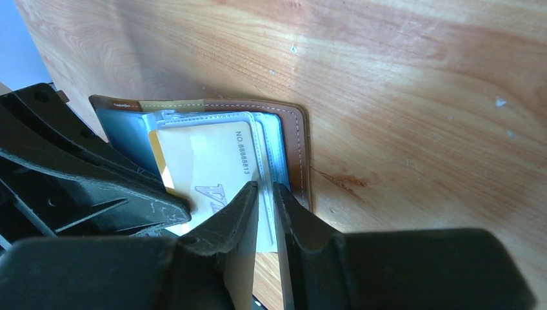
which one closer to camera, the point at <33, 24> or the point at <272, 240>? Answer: The point at <272, 240>
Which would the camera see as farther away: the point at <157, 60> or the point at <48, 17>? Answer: The point at <48, 17>
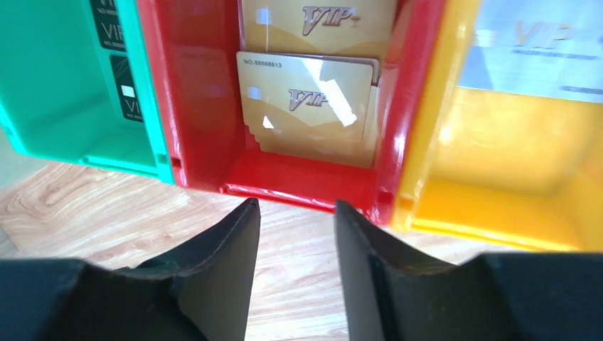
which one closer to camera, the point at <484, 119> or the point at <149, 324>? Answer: The point at <149, 324>
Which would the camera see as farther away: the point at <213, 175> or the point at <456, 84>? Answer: The point at <213, 175>
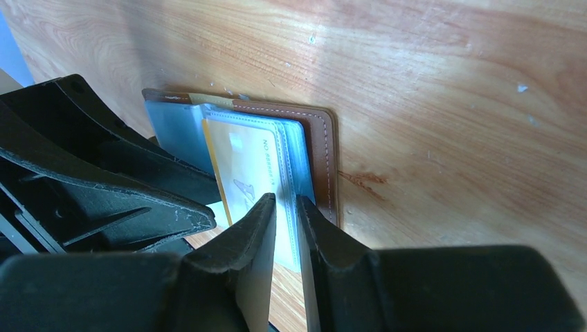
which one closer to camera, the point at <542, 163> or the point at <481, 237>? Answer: The point at <542, 163>
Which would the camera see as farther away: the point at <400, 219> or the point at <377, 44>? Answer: The point at <400, 219>
